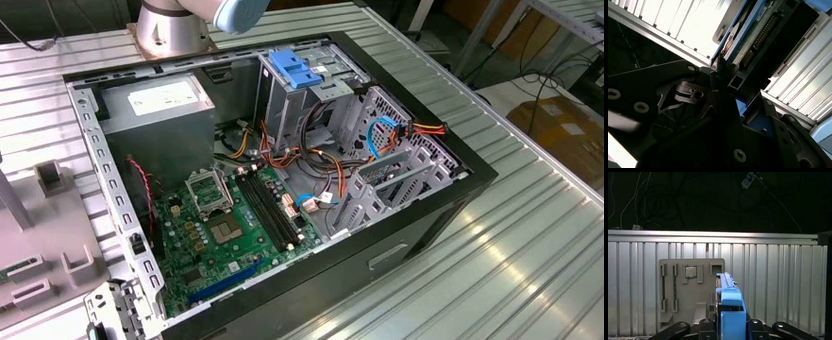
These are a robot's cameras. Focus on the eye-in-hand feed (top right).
At what distance from the camera does the disk seen at 762,28 appear?
=> 106 mm
Is the spot at 734,137 nearer to the camera than the spot at 717,28, or the other way round?
=> the spot at 734,137
the spot at 612,67 further from lens than the spot at 696,26
Answer yes or no.
=> yes
Is the gap between the camera and the ribbed metal table seen at 690,11 smaller than 200 mm? Answer yes or no.
=> no
please estimate depth for the spot at 620,162
=> 67 mm
Given the spot at 744,85 and the spot at 622,95, return the one farther from the camera.
=> the spot at 744,85
